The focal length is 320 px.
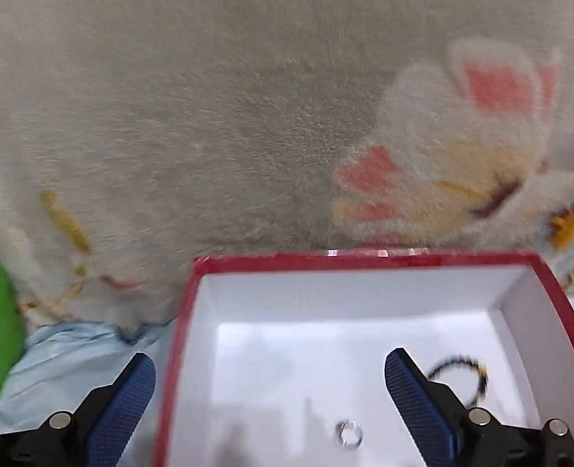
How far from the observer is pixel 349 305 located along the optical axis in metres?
0.28

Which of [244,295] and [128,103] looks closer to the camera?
[128,103]

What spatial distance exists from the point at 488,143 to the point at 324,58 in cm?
13.0

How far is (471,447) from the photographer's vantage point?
0.186 ft

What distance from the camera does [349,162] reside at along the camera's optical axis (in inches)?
8.01

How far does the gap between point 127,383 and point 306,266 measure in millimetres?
176

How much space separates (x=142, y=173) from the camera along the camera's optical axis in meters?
0.20

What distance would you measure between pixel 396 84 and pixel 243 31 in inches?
3.63

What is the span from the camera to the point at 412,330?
11.18 inches

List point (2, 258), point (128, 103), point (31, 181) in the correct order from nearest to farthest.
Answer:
point (128, 103) < point (31, 181) < point (2, 258)

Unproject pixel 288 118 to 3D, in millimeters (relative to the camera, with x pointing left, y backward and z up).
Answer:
(-2, -184, 70)

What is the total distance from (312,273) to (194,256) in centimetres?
9.8

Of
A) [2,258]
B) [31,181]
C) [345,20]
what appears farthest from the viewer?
[2,258]

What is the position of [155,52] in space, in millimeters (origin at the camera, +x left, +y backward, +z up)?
(73, -150, 107)

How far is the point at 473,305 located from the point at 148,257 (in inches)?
12.75

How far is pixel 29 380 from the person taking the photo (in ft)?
0.75

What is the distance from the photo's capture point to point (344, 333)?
284 millimetres

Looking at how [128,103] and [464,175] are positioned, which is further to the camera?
[464,175]

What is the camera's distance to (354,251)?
0.26m

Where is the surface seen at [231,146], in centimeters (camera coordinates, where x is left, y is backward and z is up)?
(3.5, -19.5, 5.6)

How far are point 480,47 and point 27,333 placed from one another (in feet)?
1.76

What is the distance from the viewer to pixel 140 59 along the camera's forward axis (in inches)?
5.95

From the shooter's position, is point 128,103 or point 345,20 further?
point 128,103
